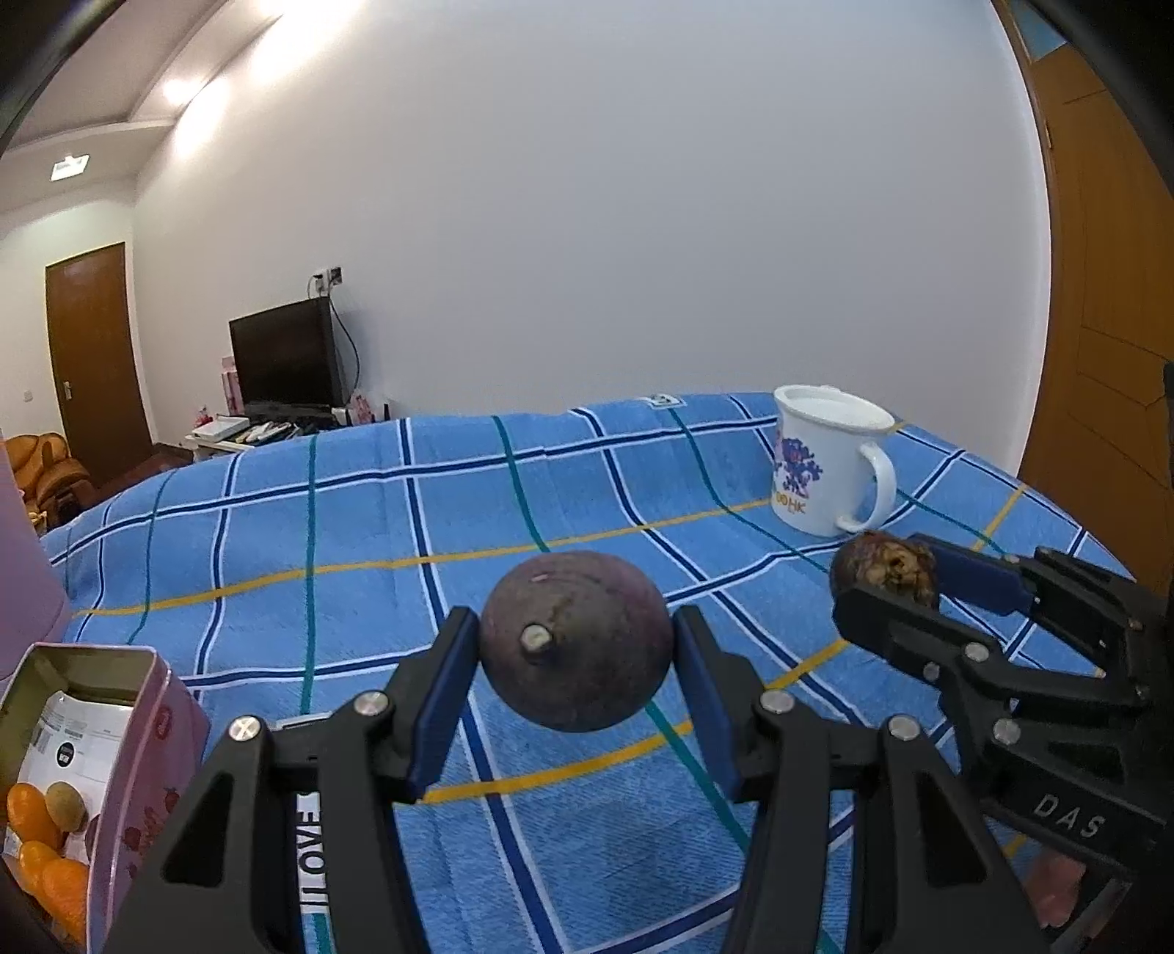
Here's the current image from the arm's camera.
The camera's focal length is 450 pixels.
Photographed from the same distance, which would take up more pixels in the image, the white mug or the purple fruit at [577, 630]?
the white mug
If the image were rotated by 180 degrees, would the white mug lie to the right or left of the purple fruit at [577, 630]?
left
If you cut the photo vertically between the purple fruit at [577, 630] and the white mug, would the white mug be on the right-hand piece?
yes
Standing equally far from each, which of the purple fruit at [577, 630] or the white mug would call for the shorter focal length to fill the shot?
the white mug
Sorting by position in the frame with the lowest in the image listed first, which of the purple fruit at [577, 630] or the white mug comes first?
the purple fruit
